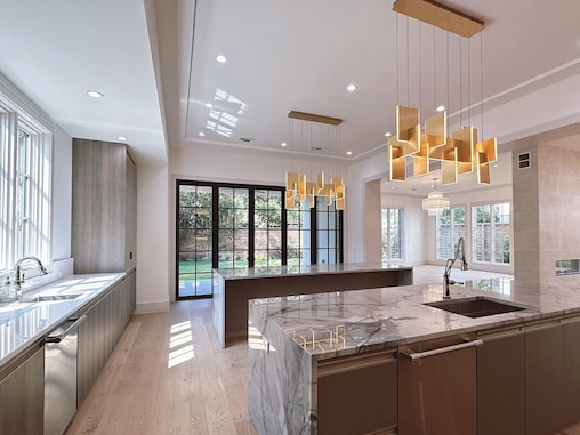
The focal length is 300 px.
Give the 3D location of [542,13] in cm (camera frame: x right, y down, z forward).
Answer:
(204, -164, 247)

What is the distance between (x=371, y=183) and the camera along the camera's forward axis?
713cm

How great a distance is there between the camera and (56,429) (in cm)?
183

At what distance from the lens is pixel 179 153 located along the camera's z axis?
6.22 meters

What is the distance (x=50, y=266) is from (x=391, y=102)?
4676 millimetres

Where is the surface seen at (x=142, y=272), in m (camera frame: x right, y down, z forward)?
(-2.56, 0.97, 5.32)

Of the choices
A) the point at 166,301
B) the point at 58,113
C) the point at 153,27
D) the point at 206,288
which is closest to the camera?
the point at 153,27

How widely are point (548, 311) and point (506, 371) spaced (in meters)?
0.49

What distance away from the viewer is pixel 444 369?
1.46 metres

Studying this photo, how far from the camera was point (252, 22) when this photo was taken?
104 inches

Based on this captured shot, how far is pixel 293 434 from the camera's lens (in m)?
1.36

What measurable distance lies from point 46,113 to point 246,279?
282cm

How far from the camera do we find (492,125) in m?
4.31

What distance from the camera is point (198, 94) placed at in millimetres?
4000

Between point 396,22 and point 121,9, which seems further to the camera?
point 396,22

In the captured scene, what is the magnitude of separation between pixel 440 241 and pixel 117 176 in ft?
39.5

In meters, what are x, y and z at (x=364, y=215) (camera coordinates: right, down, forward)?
(1.77, -0.04, 7.11)

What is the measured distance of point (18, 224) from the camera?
3.17 meters

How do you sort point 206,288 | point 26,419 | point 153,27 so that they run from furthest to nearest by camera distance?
point 206,288 → point 153,27 → point 26,419

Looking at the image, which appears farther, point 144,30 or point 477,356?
point 144,30

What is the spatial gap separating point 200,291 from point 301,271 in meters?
3.15

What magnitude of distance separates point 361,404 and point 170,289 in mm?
5538

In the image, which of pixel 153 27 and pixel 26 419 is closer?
pixel 26 419
